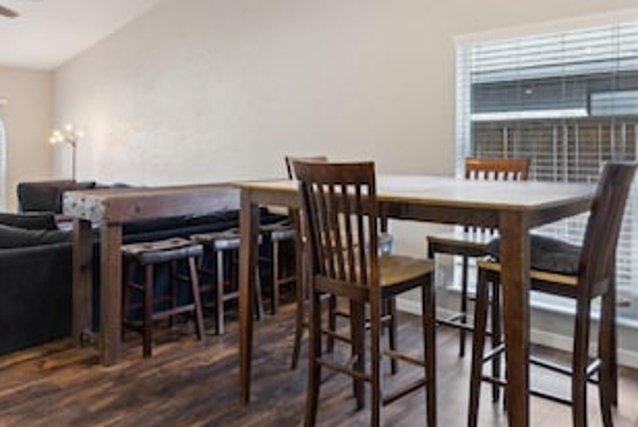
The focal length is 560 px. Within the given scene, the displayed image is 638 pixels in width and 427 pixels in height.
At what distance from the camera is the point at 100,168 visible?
7.29m

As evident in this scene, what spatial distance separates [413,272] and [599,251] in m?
0.69

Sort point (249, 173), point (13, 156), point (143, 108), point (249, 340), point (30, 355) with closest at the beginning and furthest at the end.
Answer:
point (249, 340) → point (30, 355) → point (249, 173) → point (143, 108) → point (13, 156)

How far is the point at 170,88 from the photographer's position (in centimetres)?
617

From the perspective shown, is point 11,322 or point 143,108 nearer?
point 11,322

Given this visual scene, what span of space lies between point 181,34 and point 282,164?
6.95 feet

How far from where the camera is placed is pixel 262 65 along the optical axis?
17.1 feet

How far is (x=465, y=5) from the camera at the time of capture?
3.83 meters

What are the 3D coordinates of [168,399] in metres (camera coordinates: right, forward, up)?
(-0.74, 2.81, -0.88)

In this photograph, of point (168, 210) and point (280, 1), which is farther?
point (280, 1)

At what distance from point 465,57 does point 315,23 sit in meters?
1.45

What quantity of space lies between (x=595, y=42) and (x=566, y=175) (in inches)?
32.5

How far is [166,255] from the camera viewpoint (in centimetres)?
335

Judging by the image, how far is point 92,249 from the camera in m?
3.40

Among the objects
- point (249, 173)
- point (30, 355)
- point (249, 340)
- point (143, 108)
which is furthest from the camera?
point (143, 108)

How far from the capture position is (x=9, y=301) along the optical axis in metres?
3.17

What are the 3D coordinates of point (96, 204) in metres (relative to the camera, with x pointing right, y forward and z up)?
(-1.24, 3.04, 0.06)

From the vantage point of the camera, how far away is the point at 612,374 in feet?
8.66

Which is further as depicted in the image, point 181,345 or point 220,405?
point 181,345

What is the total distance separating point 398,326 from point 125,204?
2.08m

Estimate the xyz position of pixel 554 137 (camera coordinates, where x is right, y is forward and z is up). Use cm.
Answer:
(148, 366, 50)

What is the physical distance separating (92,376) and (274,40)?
333 cm

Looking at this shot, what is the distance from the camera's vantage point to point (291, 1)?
491 cm
